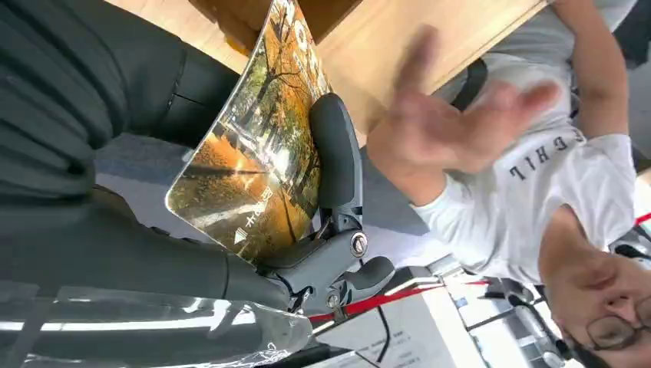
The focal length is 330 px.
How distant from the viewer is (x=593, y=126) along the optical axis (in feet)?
2.47

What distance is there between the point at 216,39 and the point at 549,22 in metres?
0.76

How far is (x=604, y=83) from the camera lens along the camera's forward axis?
0.74 metres

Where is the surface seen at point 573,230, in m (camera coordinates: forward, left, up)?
(0.656, -0.495, -0.088)

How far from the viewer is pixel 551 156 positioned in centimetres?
74.2

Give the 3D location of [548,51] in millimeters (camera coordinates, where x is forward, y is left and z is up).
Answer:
(746, -505, 306)

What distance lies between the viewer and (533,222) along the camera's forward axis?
2.226 ft

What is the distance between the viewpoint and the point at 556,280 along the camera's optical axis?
618mm

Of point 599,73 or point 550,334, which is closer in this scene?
point 599,73

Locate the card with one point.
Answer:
(254, 164)

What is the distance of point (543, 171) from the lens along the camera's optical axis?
0.72 m

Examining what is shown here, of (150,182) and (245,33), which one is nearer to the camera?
(245,33)

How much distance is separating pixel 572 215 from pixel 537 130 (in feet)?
0.68

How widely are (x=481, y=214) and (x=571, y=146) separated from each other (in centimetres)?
28.7

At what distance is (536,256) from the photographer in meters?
0.67

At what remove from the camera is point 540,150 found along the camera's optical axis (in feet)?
2.44

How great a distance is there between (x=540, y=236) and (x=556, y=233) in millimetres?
29

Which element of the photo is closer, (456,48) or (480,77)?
(456,48)
